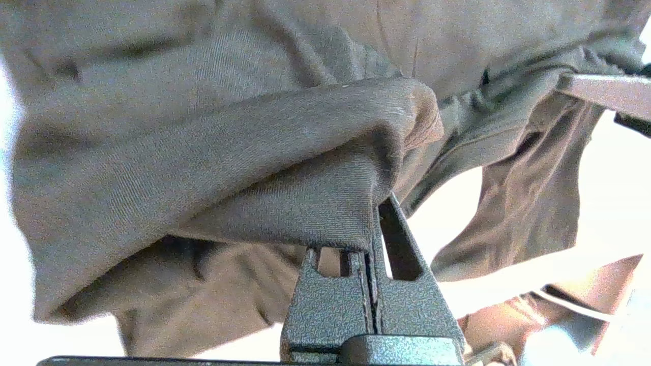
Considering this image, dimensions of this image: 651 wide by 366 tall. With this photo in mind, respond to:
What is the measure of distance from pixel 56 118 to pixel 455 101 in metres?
0.234

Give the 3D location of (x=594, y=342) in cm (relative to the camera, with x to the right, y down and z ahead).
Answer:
(84.5, 48.6, 102.2)

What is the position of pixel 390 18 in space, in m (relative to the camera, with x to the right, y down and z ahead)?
(0.039, -0.103, 0.199)

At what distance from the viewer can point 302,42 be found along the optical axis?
6.78 inches

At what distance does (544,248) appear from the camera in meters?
0.373

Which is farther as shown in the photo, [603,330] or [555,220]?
[603,330]

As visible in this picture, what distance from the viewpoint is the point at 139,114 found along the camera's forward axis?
14.9 cm

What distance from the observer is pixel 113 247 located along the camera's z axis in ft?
0.426

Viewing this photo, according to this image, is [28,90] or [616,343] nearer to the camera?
[28,90]

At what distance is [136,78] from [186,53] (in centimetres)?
2.5

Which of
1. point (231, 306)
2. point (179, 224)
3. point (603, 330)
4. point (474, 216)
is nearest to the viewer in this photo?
point (179, 224)

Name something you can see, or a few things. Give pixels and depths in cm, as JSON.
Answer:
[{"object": "garment", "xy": [203, 153], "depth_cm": 12.9}]

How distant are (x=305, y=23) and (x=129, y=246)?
0.447ft

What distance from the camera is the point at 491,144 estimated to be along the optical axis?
23.8 cm

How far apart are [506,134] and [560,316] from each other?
1.201 metres

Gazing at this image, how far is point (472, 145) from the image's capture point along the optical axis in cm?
23.7

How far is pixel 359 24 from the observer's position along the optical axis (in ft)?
0.622

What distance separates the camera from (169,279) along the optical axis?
0.171 metres
